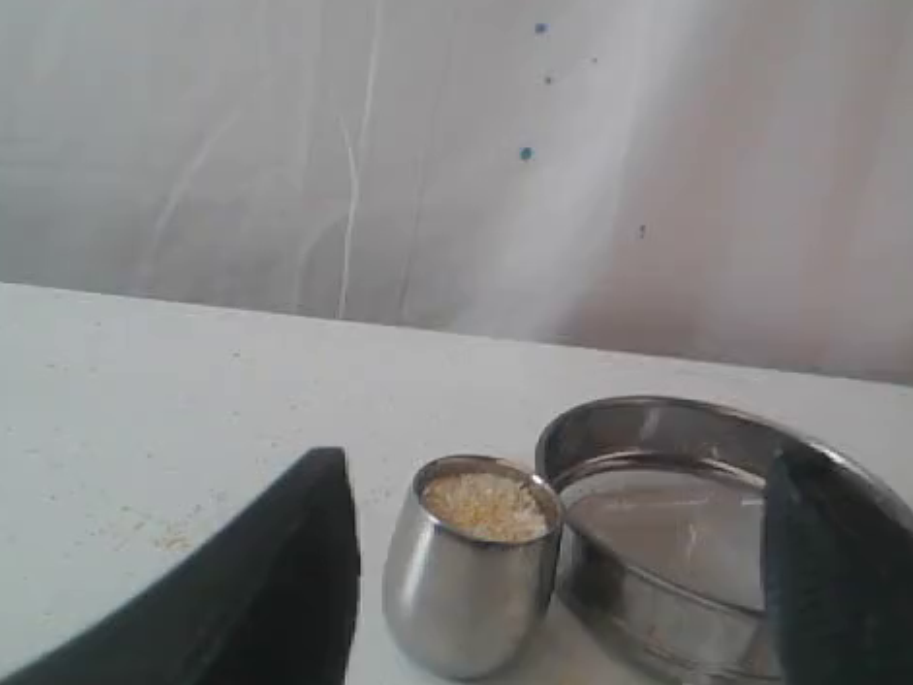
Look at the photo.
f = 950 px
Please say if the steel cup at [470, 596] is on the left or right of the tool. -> left
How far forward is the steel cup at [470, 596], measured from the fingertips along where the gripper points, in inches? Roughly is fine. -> 8
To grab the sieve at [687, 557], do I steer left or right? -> right
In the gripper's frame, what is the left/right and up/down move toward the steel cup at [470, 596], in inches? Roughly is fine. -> 1 to the left, then 7 down
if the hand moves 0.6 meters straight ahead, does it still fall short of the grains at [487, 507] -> No
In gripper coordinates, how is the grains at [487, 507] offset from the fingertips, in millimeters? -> 28 to the left, then 174 down, then 250 forward
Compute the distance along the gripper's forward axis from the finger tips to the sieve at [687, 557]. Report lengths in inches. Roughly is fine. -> 13
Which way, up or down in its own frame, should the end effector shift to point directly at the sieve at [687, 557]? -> down
